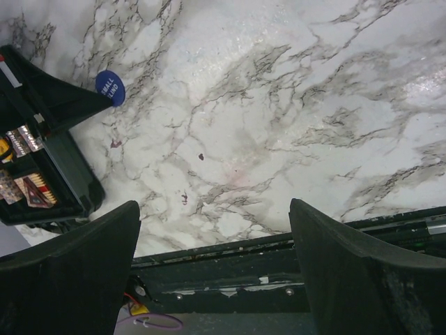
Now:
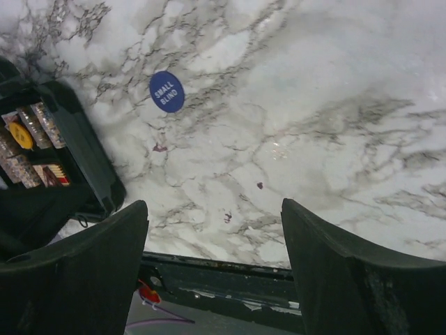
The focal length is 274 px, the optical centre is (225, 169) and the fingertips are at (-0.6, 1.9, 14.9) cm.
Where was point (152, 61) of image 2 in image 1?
[94, 64]
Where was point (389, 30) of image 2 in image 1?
out of view
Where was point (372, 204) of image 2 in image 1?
[292, 148]
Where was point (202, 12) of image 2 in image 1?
[122, 12]
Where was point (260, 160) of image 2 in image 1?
[195, 131]
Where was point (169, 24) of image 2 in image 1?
[101, 29]
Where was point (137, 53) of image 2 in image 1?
[82, 60]
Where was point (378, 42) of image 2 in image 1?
[249, 3]
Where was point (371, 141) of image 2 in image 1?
[272, 88]
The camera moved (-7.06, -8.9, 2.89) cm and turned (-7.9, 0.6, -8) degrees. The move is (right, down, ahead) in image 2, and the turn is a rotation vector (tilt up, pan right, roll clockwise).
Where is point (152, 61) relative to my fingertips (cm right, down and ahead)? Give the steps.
Match in image 1: (94, 64)
Lens distortion: small
Corrected for the turn = (94, 64) rotated by (7.9, -0.6, 8) degrees = (101, -2)
Parallax in y = -2 - 61 = -63 px
Pixels from centre = -2 - 169 = -171 px
Depth = (focal length × move down - pixels from centre × move ahead) / parallax = (274 × (-8.9) - (-171) × 2.89) / (-63) = (-2438.6 - (-494.19)) / (-63) = -1944.41 / (-63) = 30.9 cm
Right of the camera = (x - centre x) × depth / focal length = (152 - 225) × 30.9 / 274 = -8.2 cm
Down from the camera = (y - centre y) × depth / focal length = (61 - 169) × 30.9 / 274 = -12.2 cm
Offset = (right, down, depth) - fingertips = (-8.2, -12.2, 30.9) - (-0.6, 1.9, 14.9) = (-7.6, -14.1, 16.0) cm
Is that point where the fingertips would close? no
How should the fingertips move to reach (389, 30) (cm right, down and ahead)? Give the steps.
Match in image 1: out of view, so can't triangulate
Depth ≈ 19.6 cm
Right of the camera ≈ 12.0 cm
Down from the camera ≈ -10.1 cm
Offset = (right, down, depth) - fingertips = (12.0, -10.1, 19.6) - (-0.6, 1.9, 14.9) = (12.6, -12.0, 4.7) cm
Is that point where the fingertips would close? no
